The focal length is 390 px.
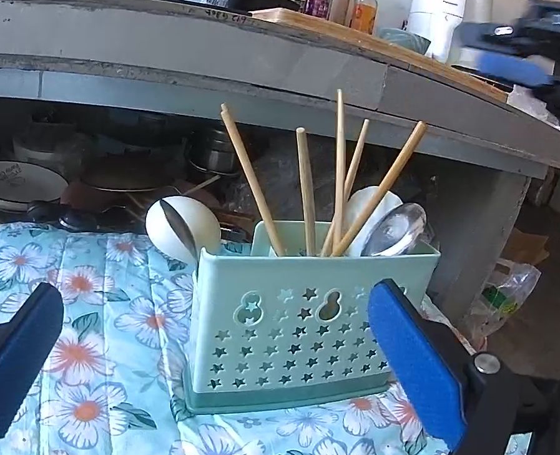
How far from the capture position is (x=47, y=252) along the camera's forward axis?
1.207ft

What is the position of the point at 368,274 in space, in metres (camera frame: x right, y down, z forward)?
(0.062, 0.034, 0.262)

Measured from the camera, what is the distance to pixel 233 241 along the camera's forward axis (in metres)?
0.514

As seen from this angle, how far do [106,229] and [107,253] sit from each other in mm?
59

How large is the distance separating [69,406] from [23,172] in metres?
0.573

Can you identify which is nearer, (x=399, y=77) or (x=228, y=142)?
(x=399, y=77)

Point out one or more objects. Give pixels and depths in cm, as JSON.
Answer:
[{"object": "metal spoon", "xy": [393, 230], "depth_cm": 28.7}, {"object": "mint-green perforated utensil basket", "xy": [309, 333], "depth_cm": 27.0}, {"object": "floral cloth", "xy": [103, 408], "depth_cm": 23.7}, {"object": "white spoon", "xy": [368, 202], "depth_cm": 25.0}]

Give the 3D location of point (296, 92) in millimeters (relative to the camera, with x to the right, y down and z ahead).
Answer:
(19, -139, 381)

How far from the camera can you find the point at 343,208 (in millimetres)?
306

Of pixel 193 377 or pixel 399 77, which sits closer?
pixel 193 377

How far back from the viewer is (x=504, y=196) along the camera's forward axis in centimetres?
67.4

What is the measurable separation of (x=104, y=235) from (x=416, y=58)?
45.0 centimetres

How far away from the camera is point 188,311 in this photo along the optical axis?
14.25 inches

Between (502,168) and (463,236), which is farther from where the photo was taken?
(463,236)

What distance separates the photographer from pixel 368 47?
38.6 cm

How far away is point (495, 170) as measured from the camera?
2.125 feet

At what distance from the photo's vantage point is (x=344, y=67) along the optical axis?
383 mm

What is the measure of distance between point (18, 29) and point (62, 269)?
250 mm
